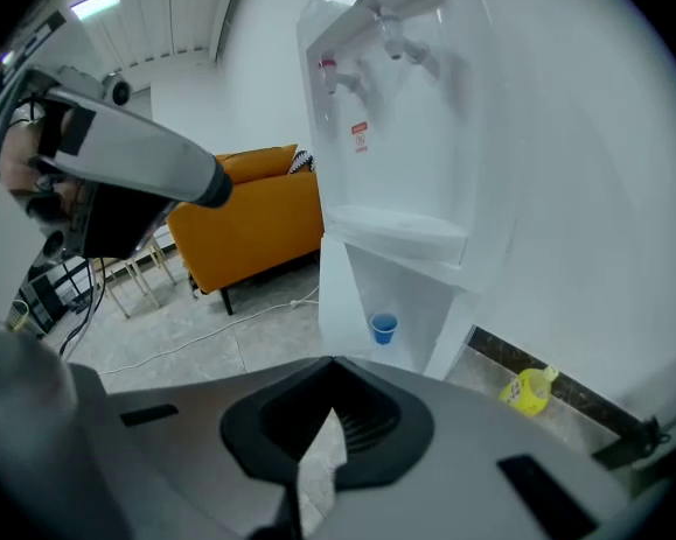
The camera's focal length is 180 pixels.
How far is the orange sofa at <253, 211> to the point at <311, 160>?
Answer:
It's about 387 mm.
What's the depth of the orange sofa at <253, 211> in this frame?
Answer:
Its depth is about 664 mm.
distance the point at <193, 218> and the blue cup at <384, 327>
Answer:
I get 747 mm.
